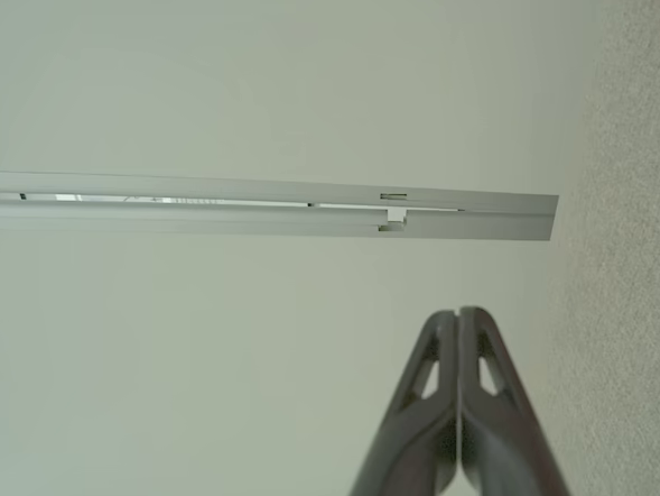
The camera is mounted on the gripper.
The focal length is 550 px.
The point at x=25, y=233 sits 0.85 m from the camera.
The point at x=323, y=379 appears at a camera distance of 0.93 m.
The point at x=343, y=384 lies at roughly 0.93 m from the camera.
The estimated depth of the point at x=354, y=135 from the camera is 0.71 m.
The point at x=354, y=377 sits 0.92 m from the camera.
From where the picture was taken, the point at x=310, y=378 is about 0.93 m away.
